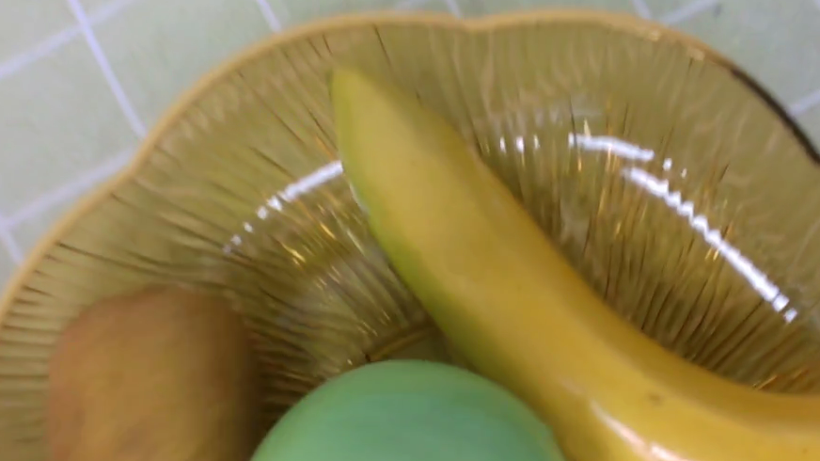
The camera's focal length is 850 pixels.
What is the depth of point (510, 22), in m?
0.210
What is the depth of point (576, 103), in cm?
21.7
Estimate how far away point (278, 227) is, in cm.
22.1
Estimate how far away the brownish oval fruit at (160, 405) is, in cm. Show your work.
True span ≈ 5.2 cm
Edge pixels: (45, 439), (258, 377)
Span in the image = √((258 − 45)² + (439 − 377)²) = 222 px
Depth = focal length × true span ÷ span in the image = 850 × 5.2 ÷ 222 = 19.9 cm
